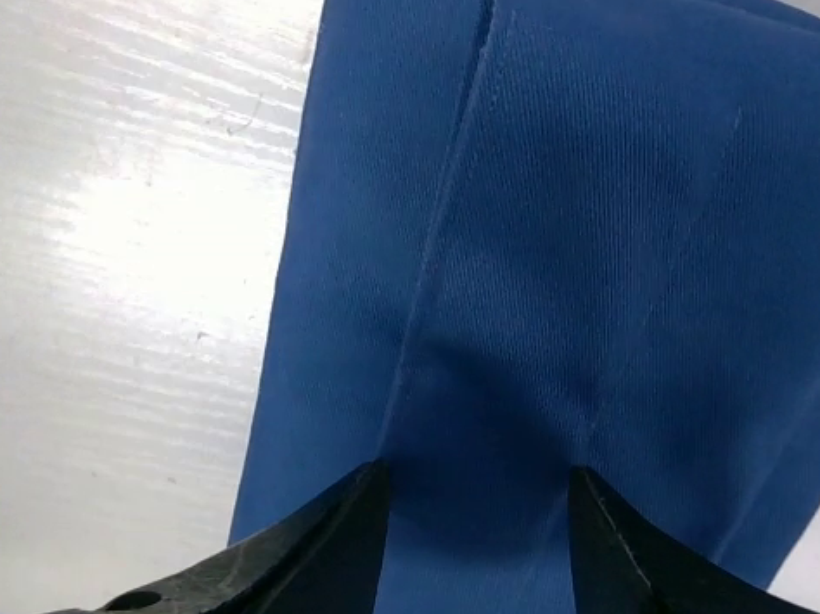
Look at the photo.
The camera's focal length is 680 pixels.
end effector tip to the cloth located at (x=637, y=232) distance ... 2.5 inches
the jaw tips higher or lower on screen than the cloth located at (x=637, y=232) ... lower
